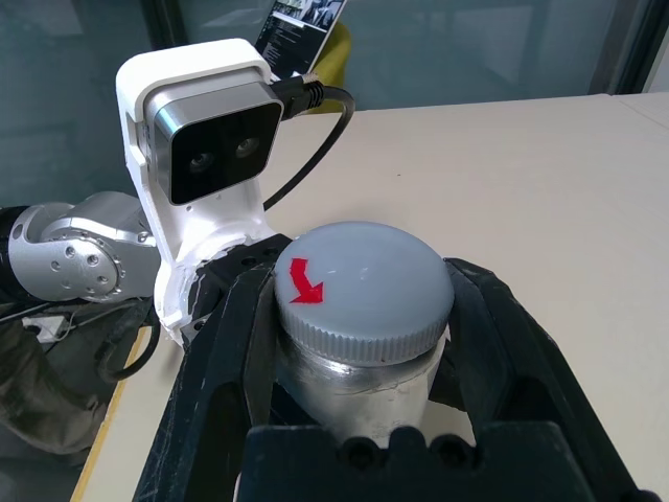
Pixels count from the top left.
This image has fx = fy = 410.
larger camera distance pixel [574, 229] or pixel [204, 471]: Pixel [574, 229].
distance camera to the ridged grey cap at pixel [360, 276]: 117 mm.
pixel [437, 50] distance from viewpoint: 1051 mm.
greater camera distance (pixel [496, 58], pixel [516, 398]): Pixel [496, 58].
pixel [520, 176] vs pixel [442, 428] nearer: Pixel [442, 428].
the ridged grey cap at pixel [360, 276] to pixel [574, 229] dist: 370 mm.
